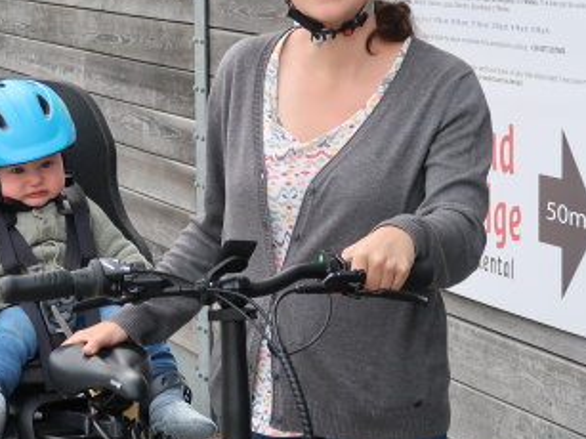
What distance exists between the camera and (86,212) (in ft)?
14.4

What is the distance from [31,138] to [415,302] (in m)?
1.41

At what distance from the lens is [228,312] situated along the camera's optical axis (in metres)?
2.75

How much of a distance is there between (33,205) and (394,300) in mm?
1503

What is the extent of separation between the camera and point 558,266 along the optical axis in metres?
4.70

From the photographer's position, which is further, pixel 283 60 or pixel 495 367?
pixel 495 367

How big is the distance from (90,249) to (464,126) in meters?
1.54

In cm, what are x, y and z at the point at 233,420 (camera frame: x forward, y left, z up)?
(277, 8, -28)

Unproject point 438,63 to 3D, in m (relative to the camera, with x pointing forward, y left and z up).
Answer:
(3.04, -0.22, 0.23)

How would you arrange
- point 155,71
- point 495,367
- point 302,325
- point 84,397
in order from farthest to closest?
point 155,71, point 495,367, point 84,397, point 302,325

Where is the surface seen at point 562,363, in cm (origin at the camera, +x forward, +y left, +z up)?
(475, -63, -34)

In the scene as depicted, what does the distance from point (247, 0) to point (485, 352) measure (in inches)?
66.6

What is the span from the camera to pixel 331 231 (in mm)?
3023

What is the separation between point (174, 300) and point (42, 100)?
1.16 meters

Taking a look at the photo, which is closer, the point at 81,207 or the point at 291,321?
the point at 291,321

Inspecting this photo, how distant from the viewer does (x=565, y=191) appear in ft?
15.3

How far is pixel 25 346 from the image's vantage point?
421cm

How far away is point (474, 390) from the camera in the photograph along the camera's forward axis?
5.18 m

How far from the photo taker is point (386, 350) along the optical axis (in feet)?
9.98

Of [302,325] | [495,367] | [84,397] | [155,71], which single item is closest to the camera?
[302,325]

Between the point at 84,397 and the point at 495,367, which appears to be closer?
the point at 84,397

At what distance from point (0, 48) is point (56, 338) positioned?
4.93m

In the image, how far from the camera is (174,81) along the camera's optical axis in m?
7.02
